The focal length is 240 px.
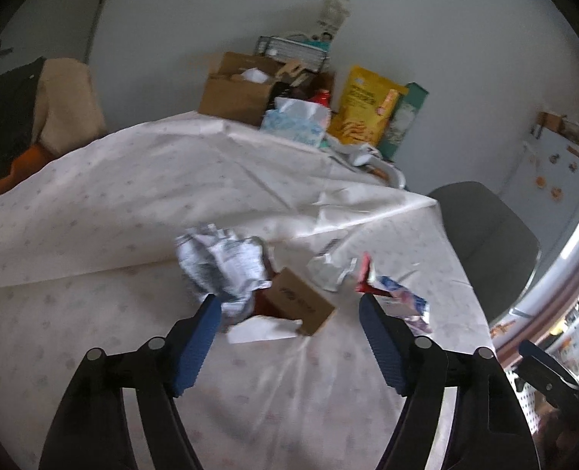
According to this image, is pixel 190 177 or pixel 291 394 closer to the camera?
pixel 291 394

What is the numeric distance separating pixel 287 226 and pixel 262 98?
16.08 inches

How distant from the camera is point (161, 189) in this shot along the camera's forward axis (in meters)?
0.234

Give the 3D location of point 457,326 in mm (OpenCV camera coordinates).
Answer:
(216, 117, 228)

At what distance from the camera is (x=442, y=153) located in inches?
34.71

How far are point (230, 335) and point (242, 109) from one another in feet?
1.742

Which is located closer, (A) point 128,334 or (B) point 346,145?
(A) point 128,334

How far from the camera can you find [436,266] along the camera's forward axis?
1.057 ft

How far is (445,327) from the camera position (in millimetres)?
218

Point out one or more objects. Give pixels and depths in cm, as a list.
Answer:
- foil wrapper [327,272]: 20.6 cm
- white tablecloth [109,205]: 18.6 cm
- small brown box [300,301]: 14.8 cm
- crumpled paper ball [224,267]: 11.5 cm
- white paper scrap [262,330]: 13.5 cm

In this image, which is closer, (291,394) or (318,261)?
(291,394)

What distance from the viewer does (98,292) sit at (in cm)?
12.4

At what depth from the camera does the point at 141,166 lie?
255 mm

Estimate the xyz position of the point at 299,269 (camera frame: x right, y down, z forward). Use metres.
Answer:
(0.010, 0.032, 0.217)

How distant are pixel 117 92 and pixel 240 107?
1062 mm

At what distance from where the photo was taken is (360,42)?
0.687 m

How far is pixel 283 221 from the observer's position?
9.54 inches

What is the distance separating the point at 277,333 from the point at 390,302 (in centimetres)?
10.8
